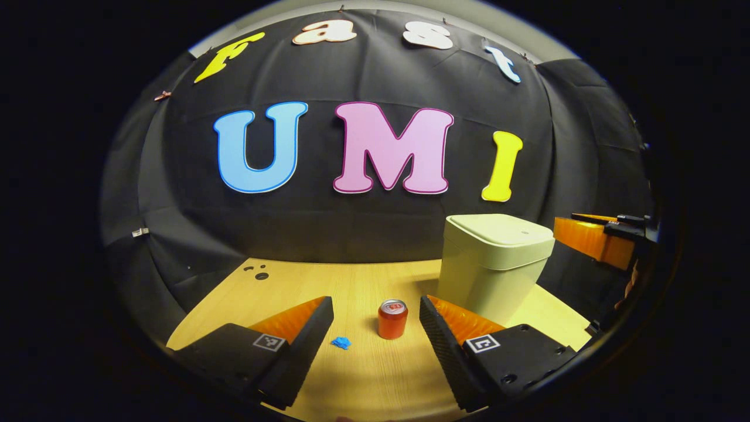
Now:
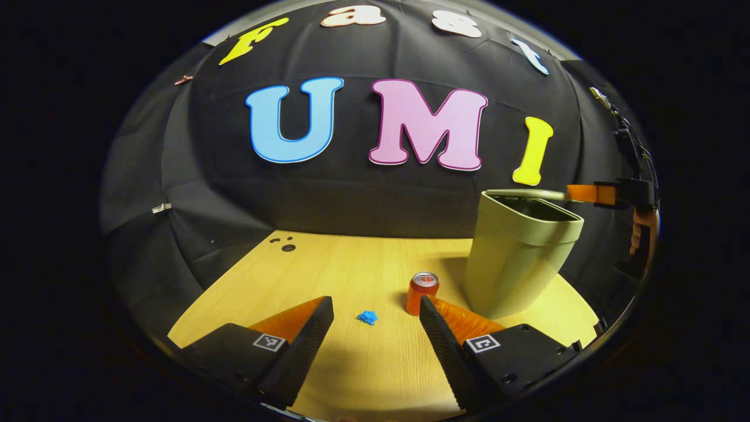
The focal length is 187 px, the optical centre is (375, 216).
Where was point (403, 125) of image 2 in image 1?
[367, 151]
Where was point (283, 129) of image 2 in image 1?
[249, 158]
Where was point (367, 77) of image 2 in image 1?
[332, 100]
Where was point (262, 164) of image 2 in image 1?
[230, 194]
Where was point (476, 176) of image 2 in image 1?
[443, 198]
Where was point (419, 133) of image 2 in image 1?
[383, 159]
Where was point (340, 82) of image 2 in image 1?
[304, 107]
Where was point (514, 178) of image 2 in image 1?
[483, 196]
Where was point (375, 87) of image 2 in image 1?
[338, 111]
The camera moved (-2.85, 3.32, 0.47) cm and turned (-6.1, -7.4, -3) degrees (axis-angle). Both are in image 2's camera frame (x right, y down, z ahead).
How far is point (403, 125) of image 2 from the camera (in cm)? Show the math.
In image 1: (367, 151)
Lens distortion: too large to triangulate
Depth by eye ≈ 48.5 cm
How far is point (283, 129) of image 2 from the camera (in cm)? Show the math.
In image 1: (249, 158)
Lens distortion: too large to triangulate
Depth by eye ≈ 48.2 cm
